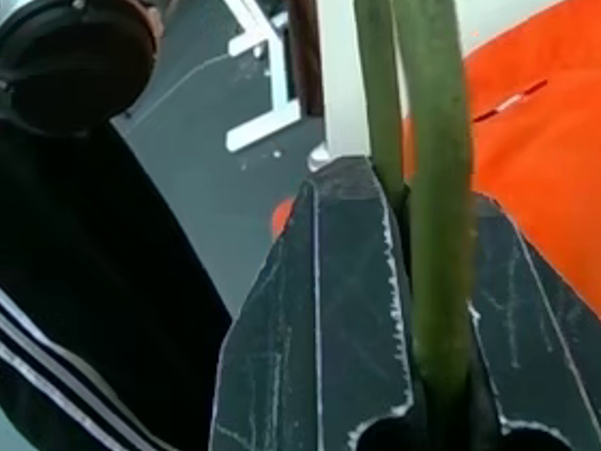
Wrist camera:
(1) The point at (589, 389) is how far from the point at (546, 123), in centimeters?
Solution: Straight line: 25.1 cm.
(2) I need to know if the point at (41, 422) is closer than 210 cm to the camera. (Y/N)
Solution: Y
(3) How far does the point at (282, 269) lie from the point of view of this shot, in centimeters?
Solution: Close to 7.2 cm.
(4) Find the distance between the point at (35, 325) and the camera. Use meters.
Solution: 0.843 m or so.
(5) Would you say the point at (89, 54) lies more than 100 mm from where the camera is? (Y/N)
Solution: Y
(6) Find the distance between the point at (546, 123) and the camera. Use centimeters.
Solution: 29.9 cm or so.
